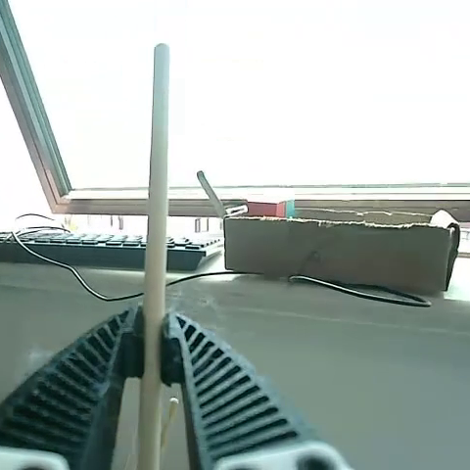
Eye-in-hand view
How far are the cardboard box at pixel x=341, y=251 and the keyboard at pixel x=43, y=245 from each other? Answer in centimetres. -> 30.7 centimeters.
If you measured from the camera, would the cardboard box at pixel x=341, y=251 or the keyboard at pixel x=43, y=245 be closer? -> The cardboard box.
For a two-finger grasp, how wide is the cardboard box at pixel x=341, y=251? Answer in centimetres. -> 5.2 centimeters.
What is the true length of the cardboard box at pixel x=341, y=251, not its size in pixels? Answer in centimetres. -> 18.2 centimeters.
